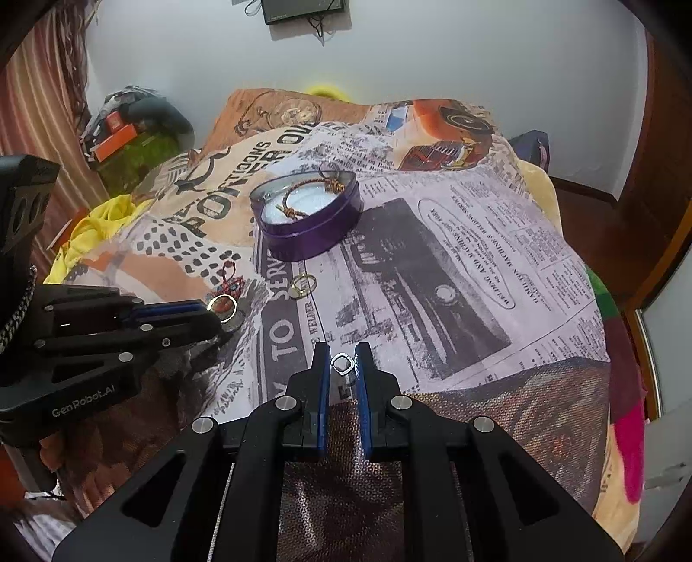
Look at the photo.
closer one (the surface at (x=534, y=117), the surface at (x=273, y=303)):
the surface at (x=273, y=303)
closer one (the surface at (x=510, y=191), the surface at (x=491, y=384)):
the surface at (x=491, y=384)
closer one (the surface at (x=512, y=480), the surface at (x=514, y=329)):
the surface at (x=512, y=480)
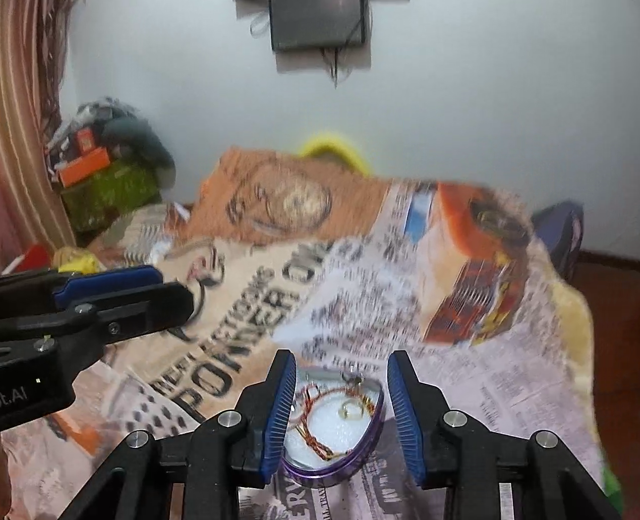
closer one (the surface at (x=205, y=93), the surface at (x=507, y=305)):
the surface at (x=507, y=305)
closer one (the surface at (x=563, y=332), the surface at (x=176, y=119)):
the surface at (x=563, y=332)
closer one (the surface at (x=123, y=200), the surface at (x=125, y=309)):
the surface at (x=125, y=309)
